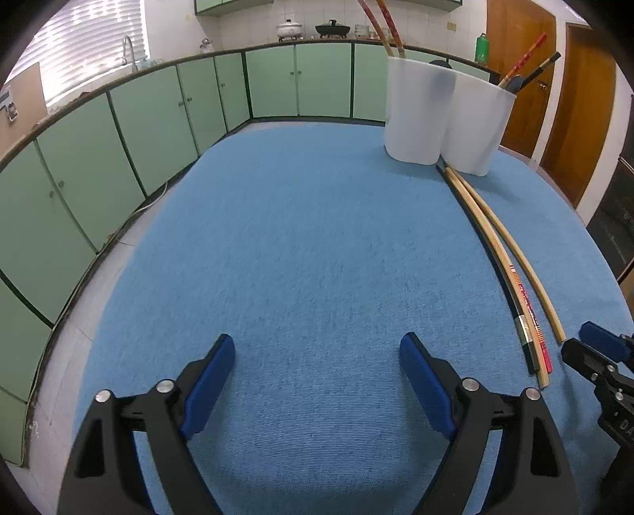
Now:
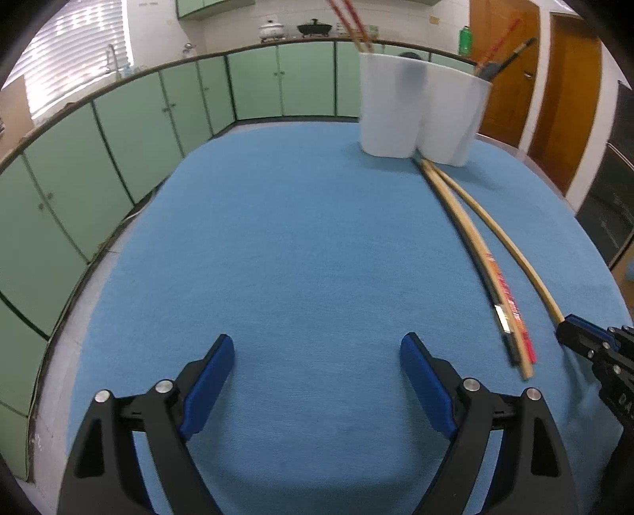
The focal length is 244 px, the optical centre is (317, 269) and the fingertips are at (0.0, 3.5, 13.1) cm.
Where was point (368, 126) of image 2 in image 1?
[394, 131]
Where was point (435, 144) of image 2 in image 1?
[458, 152]
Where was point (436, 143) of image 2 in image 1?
[459, 151]
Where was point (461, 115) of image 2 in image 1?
[485, 125]
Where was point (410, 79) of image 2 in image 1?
[440, 87]
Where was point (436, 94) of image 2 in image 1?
[461, 103]
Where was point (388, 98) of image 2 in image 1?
[417, 105]
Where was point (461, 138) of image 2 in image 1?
[485, 148]
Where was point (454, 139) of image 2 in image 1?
[477, 149]
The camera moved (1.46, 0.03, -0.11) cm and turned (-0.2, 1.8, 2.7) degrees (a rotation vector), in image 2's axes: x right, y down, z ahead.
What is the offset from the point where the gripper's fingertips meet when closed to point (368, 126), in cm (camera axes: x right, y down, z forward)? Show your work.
In image 1: (394, 131)
Lens distortion: too large to triangulate
Depth ≈ 22.4 cm
Right of the camera ≈ 5.5 cm
Down from the camera ≈ -15.3 cm
Offset = (right, down, depth) − fingertips = (5.5, -15.3, 22.4) − (0.0, 3.5, 13.1) = (5.5, -18.8, 9.3) cm
Between the fingers? no
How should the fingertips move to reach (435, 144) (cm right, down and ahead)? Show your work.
In image 1: (458, 152)
Lens distortion: too large to triangulate
Depth ≈ 22.9 cm
Right of the camera ≈ 13.6 cm
Down from the camera ≈ -14.4 cm
Offset = (right, down, depth) − fingertips = (13.6, -14.4, 22.9) − (0.0, 3.5, 13.1) = (13.6, -17.9, 9.8) cm
Between the fingers? no
